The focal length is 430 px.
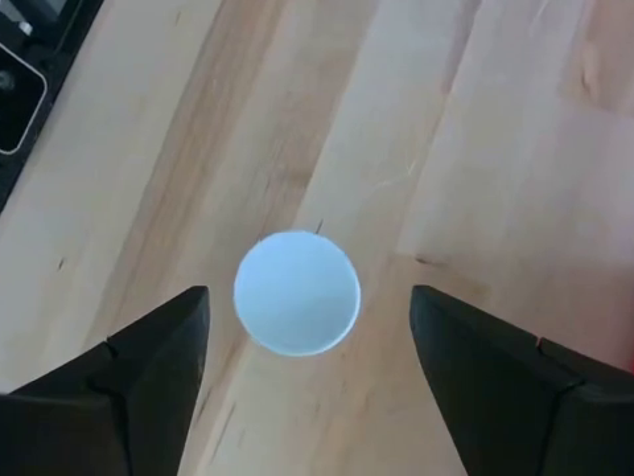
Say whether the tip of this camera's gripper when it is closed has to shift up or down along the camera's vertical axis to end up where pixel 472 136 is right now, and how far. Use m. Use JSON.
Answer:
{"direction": "up", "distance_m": 0.063}

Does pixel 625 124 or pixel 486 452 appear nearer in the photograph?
pixel 486 452

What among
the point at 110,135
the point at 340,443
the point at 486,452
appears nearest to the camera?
the point at 486,452

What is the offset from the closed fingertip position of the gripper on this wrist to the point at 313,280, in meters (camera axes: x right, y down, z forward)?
(-0.002, -0.005, 0.014)

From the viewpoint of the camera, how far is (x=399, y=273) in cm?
19.2

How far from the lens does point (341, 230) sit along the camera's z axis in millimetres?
195

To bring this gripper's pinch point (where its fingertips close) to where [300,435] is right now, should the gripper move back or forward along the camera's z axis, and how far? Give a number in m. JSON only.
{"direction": "forward", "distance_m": 0.072}

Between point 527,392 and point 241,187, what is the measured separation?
0.155m

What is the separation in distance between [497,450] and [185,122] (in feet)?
0.610

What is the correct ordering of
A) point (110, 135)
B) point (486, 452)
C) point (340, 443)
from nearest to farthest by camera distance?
point (486, 452)
point (340, 443)
point (110, 135)

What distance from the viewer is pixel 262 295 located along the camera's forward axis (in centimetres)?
12.3

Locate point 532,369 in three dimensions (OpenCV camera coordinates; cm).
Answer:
(3.3, 2.0, 6.9)

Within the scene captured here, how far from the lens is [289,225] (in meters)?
0.196

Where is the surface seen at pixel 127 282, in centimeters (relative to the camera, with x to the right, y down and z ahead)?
(-8.9, 2.1, 19.5)

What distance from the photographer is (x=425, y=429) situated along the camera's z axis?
181mm

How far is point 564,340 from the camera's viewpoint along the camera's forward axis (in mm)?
186

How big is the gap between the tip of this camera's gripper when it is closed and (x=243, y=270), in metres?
0.028

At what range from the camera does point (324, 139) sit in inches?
7.98

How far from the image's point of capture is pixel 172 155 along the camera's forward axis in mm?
204

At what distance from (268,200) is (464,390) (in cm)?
13.2

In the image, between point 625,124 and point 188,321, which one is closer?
point 188,321

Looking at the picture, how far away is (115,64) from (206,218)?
0.098 m

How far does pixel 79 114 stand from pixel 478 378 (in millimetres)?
217

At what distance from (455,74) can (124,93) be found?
16.2cm

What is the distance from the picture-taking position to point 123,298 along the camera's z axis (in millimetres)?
193

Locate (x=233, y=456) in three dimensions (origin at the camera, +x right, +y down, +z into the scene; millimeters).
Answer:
(-36, 94, 182)

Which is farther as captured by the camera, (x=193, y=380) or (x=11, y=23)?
(x=11, y=23)
